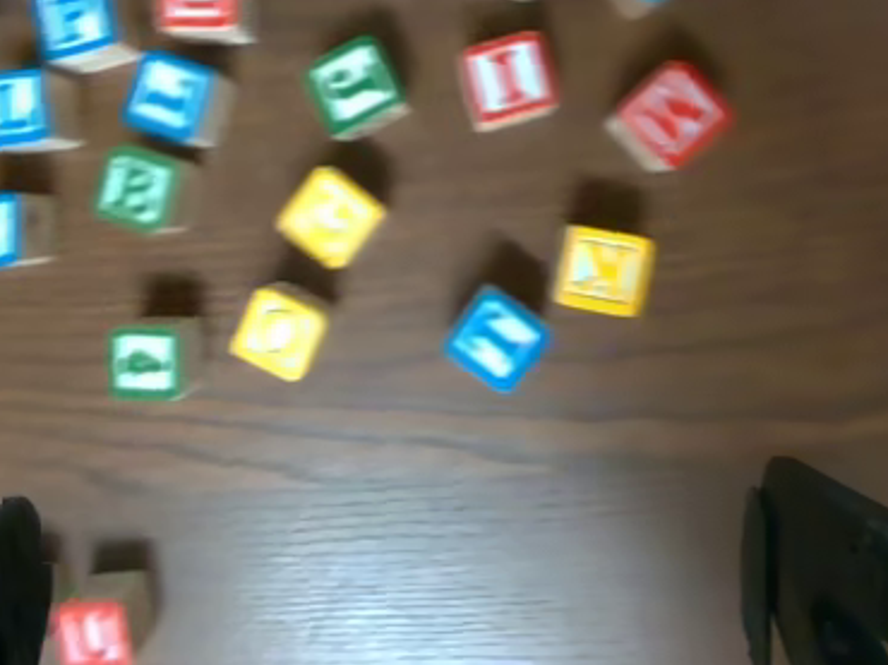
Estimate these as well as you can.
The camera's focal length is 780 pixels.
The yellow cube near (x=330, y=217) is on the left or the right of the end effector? Should be left.
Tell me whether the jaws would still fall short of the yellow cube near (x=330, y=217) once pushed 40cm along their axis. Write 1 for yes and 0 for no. 0
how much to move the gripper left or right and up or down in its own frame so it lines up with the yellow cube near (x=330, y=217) You'd move 2.1cm left and 4.0cm down.
